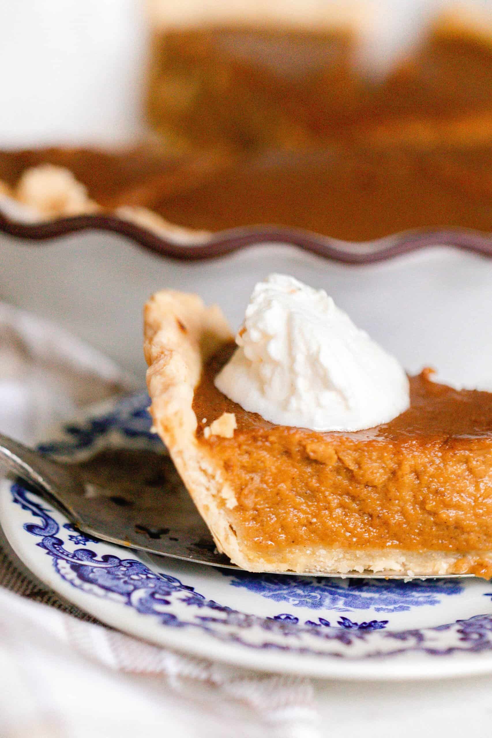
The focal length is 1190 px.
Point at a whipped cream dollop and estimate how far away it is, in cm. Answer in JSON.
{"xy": [309, 364], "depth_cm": 24.6}
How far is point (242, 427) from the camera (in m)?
0.24
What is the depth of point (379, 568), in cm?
24.8
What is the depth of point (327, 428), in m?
0.25
